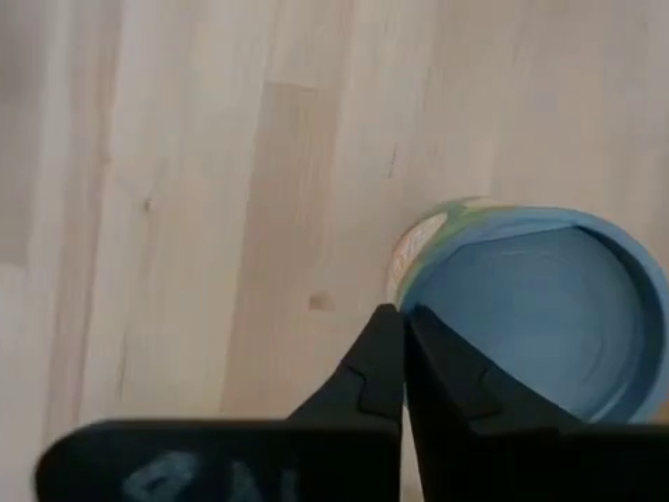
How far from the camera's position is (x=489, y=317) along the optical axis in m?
0.121

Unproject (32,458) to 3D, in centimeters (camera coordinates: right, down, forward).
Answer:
(-20.3, 14.0, 31.3)

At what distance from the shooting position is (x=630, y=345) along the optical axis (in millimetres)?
120

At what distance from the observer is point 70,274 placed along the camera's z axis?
11.78 inches

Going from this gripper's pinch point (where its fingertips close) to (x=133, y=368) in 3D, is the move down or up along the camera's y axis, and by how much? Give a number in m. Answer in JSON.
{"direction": "down", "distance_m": 0.058}

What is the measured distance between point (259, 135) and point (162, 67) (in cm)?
7.4

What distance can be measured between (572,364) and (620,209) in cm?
17.4

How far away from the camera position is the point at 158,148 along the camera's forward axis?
285 millimetres

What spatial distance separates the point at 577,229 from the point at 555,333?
0.029 m

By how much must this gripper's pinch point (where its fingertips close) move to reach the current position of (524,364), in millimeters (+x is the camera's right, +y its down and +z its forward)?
(36, 13, 13)

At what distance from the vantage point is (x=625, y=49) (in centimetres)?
24.5

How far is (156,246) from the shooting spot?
290 millimetres

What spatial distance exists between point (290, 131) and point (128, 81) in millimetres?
107

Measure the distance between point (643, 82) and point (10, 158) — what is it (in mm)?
389

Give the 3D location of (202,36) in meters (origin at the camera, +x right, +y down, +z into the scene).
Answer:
(-0.079, -0.130, 0.276)

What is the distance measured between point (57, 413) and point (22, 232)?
122 millimetres

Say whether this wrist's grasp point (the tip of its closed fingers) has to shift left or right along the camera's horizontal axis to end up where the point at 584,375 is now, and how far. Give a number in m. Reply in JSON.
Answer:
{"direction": "right", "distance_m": 0.053}

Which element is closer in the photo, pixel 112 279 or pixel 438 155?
pixel 438 155

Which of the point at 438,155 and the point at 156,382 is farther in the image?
the point at 156,382

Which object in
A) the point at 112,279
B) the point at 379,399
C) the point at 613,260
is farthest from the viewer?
the point at 112,279

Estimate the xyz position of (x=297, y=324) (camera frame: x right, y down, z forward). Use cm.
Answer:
(-2.2, 4.5, 28.2)

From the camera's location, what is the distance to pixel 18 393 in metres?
0.310

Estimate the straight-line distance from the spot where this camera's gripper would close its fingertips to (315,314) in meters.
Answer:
0.175

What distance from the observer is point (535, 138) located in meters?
0.255

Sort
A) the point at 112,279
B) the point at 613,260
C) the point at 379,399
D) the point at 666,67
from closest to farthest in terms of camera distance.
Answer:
the point at 379,399, the point at 613,260, the point at 666,67, the point at 112,279

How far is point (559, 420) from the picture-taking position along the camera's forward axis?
54 mm

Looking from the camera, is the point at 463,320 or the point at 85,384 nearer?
the point at 463,320
